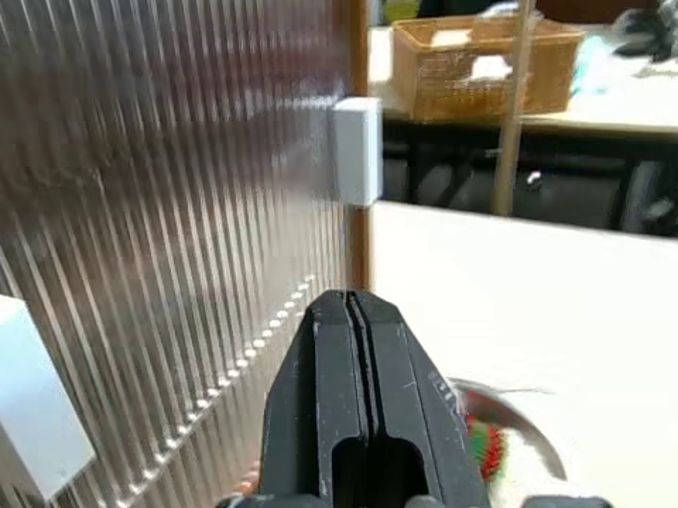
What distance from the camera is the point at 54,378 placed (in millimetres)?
144

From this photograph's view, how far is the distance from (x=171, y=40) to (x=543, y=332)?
33.8 centimetres

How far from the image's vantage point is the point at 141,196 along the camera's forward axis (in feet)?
0.608

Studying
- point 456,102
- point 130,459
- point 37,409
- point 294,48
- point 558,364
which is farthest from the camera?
point 456,102

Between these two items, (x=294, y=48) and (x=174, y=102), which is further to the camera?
(x=294, y=48)

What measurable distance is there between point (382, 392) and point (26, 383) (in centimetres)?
10.7

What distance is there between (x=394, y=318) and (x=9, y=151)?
0.115 meters

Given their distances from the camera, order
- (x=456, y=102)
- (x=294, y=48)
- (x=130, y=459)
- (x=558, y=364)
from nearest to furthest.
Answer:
(x=130, y=459)
(x=294, y=48)
(x=558, y=364)
(x=456, y=102)

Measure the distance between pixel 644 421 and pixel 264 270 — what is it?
0.241m

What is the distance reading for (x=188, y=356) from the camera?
0.217 m

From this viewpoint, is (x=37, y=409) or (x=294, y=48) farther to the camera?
(x=294, y=48)

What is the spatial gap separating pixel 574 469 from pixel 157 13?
290mm

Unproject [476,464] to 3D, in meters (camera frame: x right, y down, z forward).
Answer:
(0.017, 0.026, 0.068)

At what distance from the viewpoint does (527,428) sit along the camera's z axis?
12.34 inches

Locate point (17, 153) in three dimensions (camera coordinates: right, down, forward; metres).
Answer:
(-0.086, -0.027, 0.144)

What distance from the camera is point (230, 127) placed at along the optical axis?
22.4 cm

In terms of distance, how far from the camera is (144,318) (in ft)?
0.633

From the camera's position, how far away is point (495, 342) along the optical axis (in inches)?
16.26

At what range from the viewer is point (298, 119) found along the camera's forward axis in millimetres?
269

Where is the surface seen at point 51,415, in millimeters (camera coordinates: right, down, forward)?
(-78, 44, 145)

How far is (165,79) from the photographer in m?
0.190

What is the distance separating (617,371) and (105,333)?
1.078ft

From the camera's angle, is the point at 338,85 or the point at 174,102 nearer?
the point at 174,102
